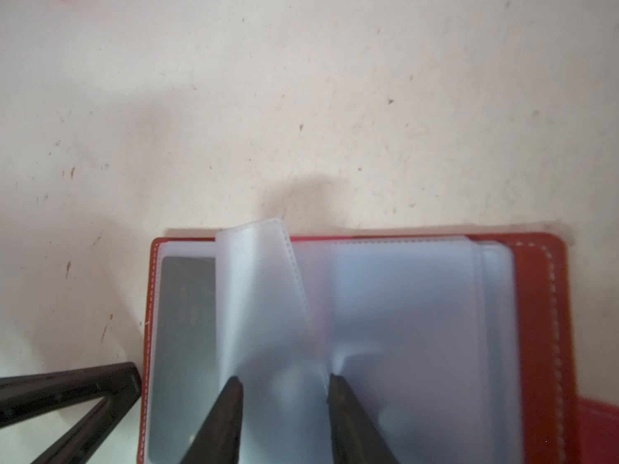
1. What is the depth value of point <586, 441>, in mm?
approx. 81 mm
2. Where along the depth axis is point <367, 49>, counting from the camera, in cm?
approx. 11.5 cm
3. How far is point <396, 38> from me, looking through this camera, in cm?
approx. 11.1 cm
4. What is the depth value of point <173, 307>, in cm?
approx. 12.6 cm
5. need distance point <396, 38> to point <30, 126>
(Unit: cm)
approx. 29.1 cm
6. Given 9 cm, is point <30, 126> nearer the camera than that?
no
